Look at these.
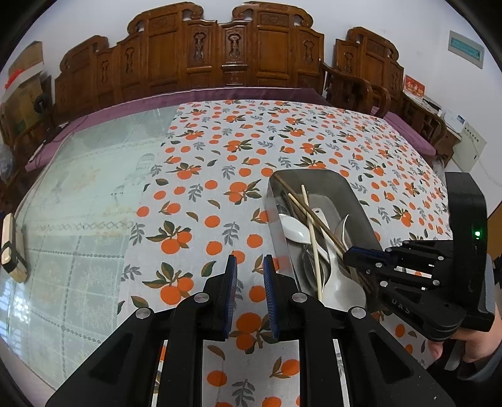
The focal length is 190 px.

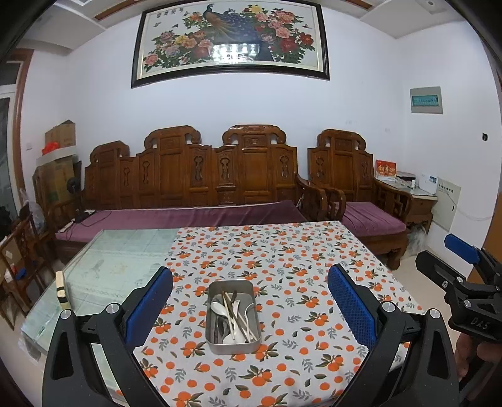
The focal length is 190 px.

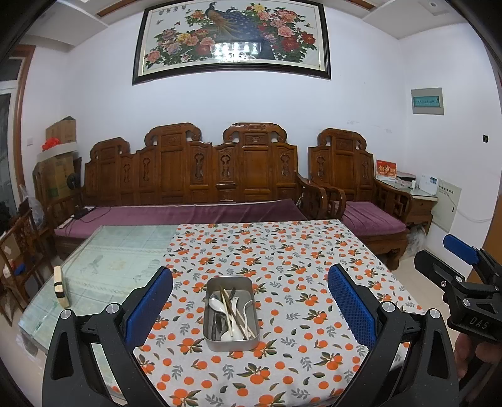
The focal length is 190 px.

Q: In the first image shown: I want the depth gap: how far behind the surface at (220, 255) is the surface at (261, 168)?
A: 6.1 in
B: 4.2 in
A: B
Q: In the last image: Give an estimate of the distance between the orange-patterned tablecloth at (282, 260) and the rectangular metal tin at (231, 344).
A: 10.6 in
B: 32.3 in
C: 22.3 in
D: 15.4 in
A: D
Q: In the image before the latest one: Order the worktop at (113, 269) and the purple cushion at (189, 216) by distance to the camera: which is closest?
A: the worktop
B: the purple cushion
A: A
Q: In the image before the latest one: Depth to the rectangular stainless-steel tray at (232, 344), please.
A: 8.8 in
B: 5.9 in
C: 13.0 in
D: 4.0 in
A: C
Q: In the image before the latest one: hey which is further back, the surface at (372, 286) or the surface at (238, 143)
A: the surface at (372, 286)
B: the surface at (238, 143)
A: B
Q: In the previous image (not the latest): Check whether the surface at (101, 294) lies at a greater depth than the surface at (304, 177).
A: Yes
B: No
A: B
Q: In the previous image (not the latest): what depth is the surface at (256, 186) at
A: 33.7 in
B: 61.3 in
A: B
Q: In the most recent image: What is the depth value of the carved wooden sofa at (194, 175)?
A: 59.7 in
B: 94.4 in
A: A
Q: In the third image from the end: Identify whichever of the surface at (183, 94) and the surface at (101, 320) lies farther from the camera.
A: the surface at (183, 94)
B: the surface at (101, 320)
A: A
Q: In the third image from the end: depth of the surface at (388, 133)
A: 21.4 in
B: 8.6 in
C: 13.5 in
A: A
